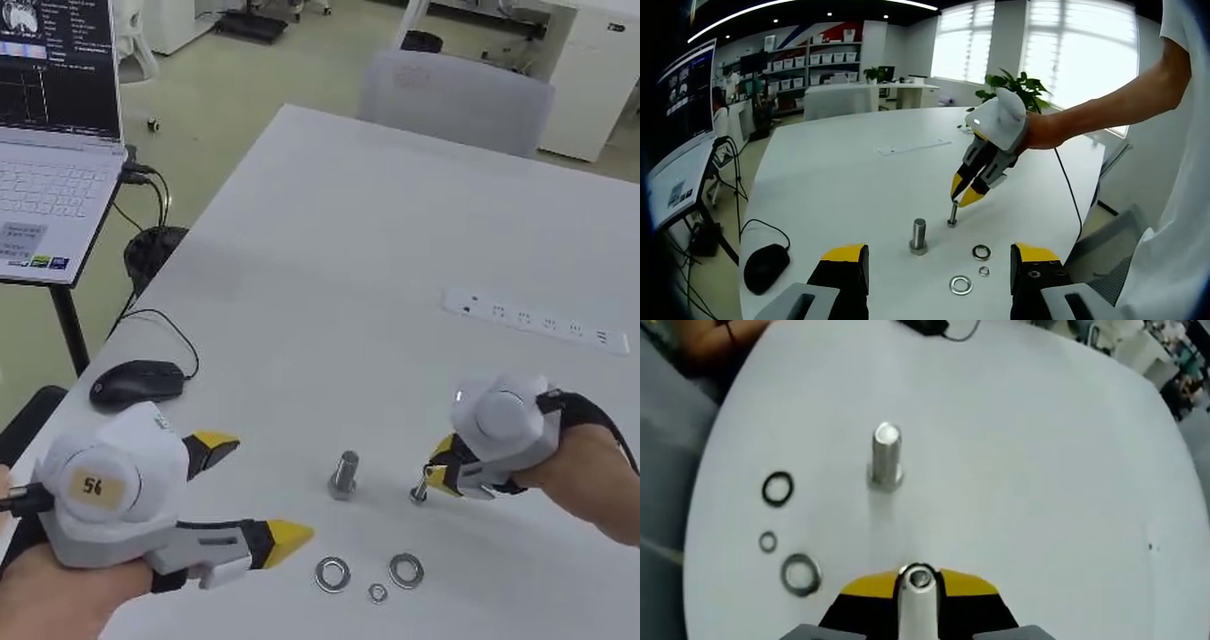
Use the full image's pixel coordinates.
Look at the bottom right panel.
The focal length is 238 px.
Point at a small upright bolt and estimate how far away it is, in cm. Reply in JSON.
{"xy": [916, 579], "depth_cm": 12.6}
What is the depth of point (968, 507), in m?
0.206
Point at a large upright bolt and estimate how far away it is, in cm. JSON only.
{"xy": [887, 455], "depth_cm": 16.0}
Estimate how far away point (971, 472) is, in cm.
22.2
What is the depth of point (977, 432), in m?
0.246
